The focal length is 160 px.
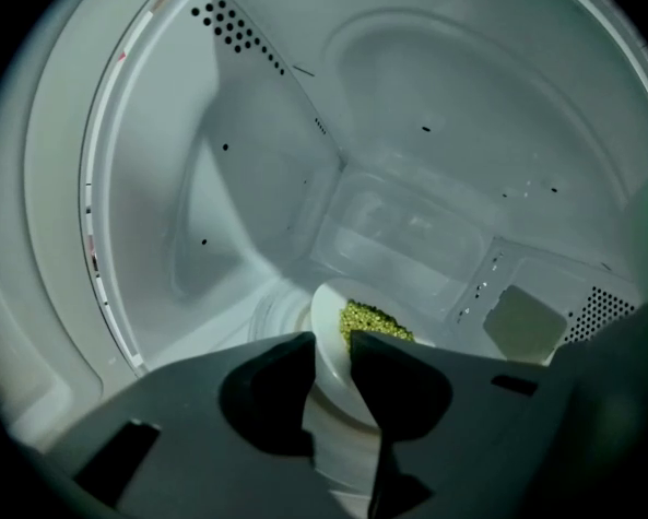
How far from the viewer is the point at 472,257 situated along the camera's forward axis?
212mm

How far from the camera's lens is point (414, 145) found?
11.7 cm

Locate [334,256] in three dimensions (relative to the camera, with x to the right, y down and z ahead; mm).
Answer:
(18, -5, 264)

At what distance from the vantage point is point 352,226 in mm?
249

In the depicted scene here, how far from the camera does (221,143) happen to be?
7.1 cm

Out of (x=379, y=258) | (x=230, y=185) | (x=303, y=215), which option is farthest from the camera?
(x=379, y=258)

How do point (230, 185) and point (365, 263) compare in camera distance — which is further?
point (365, 263)

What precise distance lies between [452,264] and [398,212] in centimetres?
12.9

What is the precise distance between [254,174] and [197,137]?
5.1cm

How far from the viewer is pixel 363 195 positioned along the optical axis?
228mm

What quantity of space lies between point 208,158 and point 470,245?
332 millimetres

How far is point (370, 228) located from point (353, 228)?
27 mm

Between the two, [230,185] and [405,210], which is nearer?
[230,185]

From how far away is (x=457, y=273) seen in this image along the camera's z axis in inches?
8.89

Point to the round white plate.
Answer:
[328,315]

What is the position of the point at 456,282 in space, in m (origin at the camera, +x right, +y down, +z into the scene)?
(0.223, 0.042, 0.229)

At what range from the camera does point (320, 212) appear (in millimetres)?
231

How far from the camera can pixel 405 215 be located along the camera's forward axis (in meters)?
0.22
